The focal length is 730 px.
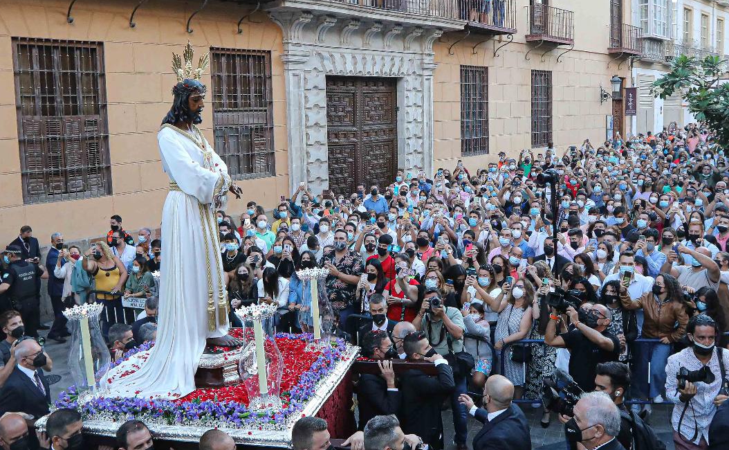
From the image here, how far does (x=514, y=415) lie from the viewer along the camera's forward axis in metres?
4.67

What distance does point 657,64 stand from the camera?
103 feet

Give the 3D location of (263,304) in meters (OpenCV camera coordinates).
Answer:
(-0.69, 0.54, 4.98)

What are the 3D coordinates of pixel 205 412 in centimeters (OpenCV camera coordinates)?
(-103, 122, 476)

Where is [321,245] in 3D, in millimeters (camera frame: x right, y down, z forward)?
(-641, 308, 10994)

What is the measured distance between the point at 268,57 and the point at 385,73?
144 inches

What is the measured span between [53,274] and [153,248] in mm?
1693

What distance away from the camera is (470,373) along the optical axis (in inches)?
270

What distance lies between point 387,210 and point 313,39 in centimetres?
446

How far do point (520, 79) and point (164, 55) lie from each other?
43.6ft

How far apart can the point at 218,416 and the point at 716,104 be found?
46.3 ft

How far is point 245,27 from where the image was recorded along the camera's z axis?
14.6 meters

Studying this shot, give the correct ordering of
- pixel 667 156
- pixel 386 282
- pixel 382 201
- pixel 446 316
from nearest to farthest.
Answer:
1. pixel 446 316
2. pixel 386 282
3. pixel 382 201
4. pixel 667 156

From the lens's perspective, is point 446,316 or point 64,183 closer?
point 446,316

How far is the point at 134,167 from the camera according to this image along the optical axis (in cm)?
1299

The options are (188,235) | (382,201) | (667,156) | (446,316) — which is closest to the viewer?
(188,235)

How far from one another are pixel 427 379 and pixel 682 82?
14.6m

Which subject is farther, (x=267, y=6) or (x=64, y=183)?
(x=267, y=6)

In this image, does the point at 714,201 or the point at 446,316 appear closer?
the point at 446,316

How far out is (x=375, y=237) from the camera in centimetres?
983

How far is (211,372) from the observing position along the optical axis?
17.1 ft

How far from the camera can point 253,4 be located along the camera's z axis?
1440 centimetres

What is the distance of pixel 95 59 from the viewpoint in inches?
486
